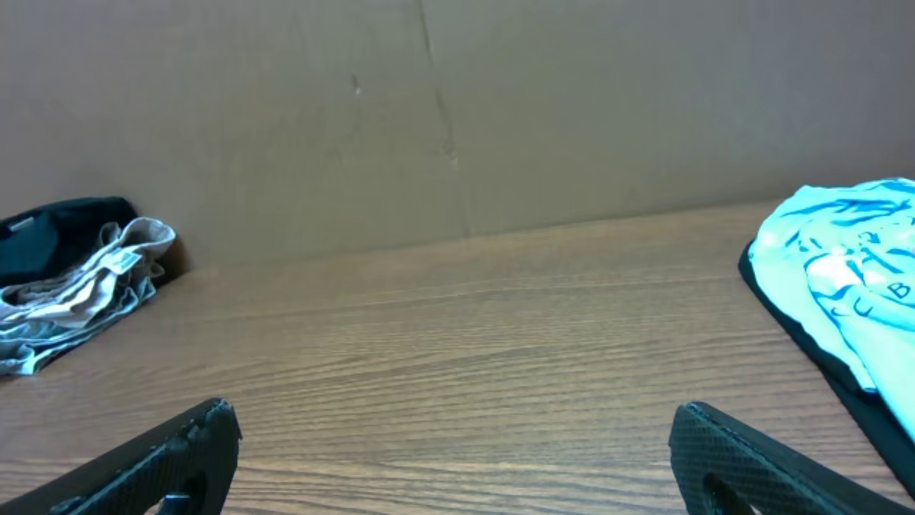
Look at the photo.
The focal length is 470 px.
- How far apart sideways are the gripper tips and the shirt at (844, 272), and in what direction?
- Right 310 millimeters
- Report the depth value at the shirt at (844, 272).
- Approx. 367 millimeters
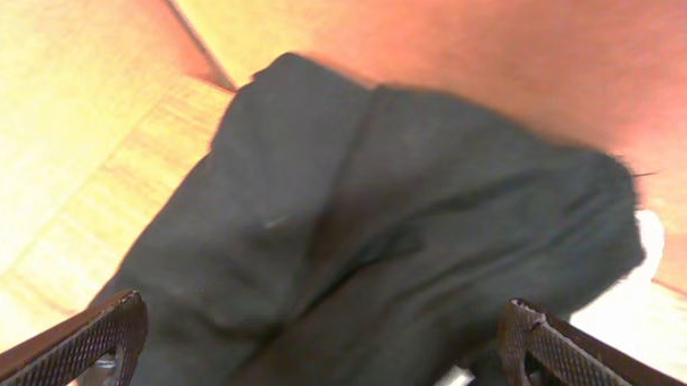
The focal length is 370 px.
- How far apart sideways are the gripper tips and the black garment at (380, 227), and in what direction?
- Right 23 millimeters
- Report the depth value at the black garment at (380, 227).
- Approx. 144 millimeters
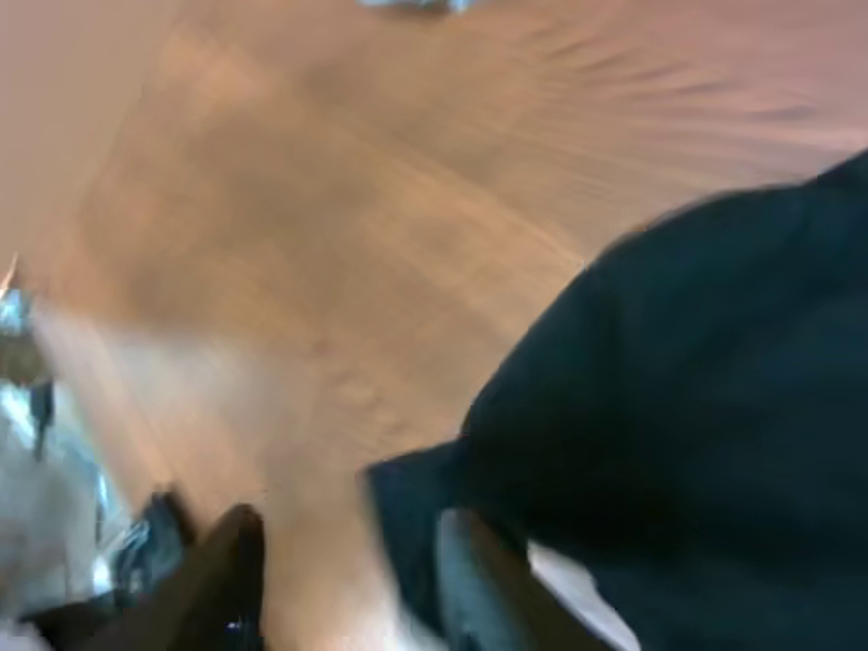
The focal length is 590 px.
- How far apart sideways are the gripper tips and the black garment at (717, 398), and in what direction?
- Right 187 millimeters
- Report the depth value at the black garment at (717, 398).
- Approx. 298 millimeters
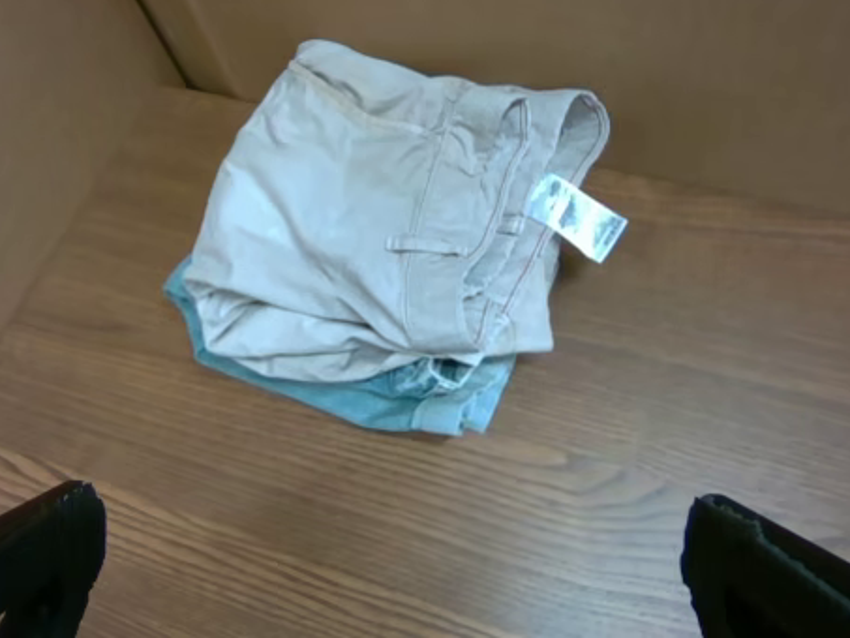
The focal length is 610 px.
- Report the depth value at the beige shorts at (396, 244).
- Approx. 417 millimeters
